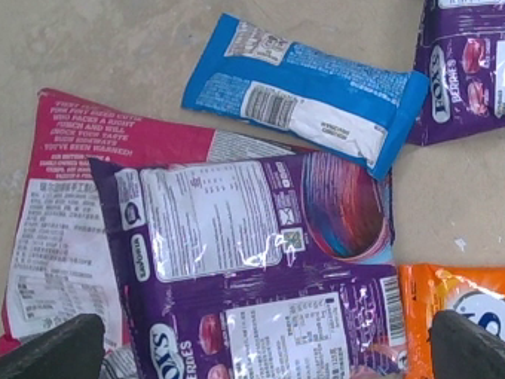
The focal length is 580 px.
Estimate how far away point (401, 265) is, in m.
0.32
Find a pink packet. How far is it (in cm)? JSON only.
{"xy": [54, 253], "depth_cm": 30.7}
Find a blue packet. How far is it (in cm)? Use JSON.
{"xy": [305, 97], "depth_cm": 31.7}
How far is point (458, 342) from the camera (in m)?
0.12
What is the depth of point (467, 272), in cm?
32.2
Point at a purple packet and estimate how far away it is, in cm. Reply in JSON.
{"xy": [251, 289], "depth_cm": 28.4}
